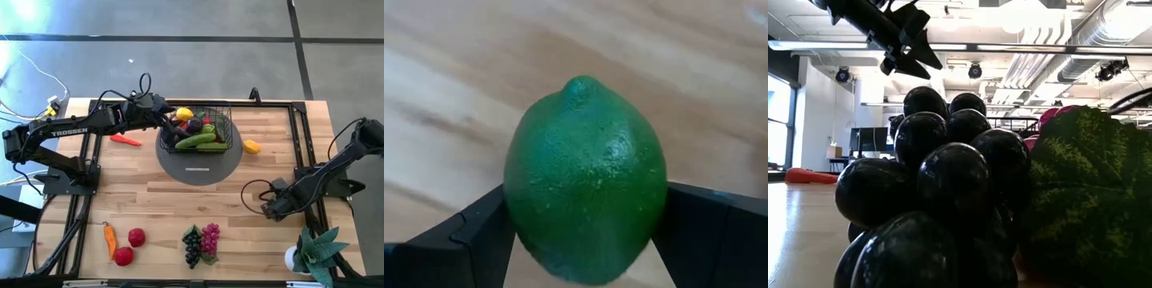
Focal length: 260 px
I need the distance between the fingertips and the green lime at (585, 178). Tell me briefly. roughly 4.1 cm
